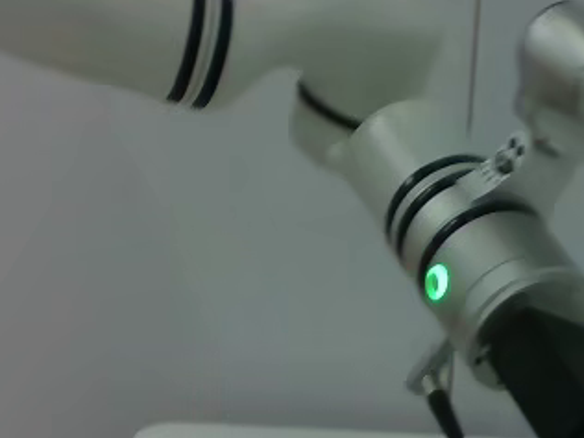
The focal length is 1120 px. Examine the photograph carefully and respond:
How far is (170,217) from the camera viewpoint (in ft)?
2.482

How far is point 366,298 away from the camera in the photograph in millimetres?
762

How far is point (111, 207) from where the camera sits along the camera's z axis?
0.758 metres

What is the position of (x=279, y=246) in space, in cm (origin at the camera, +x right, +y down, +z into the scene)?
(-0.8, 1.9, 75.7)

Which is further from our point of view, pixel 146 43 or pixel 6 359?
pixel 6 359

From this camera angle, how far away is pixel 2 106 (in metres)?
0.747

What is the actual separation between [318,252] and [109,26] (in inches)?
12.66

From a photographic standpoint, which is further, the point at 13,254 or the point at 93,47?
the point at 13,254

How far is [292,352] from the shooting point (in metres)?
0.775

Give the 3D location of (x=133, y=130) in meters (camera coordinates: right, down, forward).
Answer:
(-0.100, -0.056, 0.745)

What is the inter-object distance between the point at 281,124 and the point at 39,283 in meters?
0.196

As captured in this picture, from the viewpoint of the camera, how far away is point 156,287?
76.9 cm

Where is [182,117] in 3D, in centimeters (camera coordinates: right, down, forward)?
(-7.0, -6.5, 73.9)

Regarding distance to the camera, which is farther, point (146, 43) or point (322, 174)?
point (322, 174)

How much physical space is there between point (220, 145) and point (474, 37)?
0.178 metres

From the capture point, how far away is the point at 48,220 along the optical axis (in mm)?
763

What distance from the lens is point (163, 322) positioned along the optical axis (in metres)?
0.775

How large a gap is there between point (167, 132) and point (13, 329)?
0.571 ft

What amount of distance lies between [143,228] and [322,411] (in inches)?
6.95

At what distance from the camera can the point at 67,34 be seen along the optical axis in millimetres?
458

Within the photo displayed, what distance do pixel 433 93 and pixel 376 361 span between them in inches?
7.46
